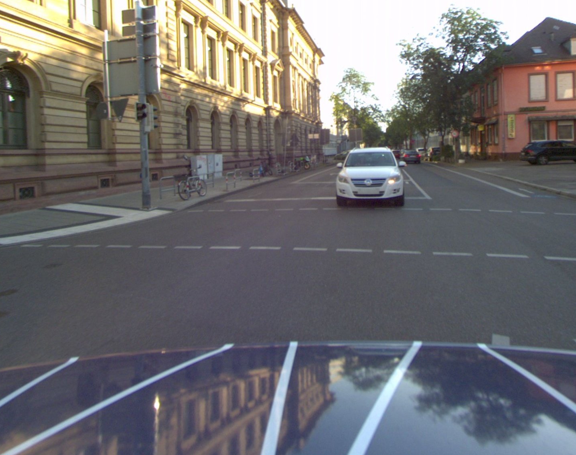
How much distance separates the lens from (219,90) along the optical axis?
22.6 metres

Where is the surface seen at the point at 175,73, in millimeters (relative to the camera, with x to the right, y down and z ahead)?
(-5565, -7586, 17163)

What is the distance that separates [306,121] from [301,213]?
3133 centimetres

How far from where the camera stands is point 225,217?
34.3 ft

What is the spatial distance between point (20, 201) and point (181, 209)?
14.6 ft

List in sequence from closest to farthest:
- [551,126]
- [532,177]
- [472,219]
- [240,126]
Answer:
[472,219]
[532,177]
[240,126]
[551,126]

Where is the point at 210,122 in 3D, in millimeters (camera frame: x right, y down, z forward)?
(-4867, -6564, 22274)

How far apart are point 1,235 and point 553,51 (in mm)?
38502

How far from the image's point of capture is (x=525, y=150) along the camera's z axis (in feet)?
80.7

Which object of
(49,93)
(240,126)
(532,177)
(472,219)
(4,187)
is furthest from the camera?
(240,126)

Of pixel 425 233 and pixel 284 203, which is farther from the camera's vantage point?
pixel 284 203

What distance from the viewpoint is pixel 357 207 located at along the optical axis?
10.6 m

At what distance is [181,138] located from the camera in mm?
18772

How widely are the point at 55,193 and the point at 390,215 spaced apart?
10.2 metres

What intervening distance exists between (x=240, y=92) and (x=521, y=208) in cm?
2197

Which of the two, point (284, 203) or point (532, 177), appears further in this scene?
point (532, 177)

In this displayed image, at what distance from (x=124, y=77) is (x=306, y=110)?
36.9m

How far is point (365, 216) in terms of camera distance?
9.22 m

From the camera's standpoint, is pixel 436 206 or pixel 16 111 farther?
pixel 16 111

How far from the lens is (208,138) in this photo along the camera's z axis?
22262 mm

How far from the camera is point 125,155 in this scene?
577 inches

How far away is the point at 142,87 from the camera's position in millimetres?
10617

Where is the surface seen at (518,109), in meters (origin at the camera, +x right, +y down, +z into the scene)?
(19.74, -9.99, 29.58)
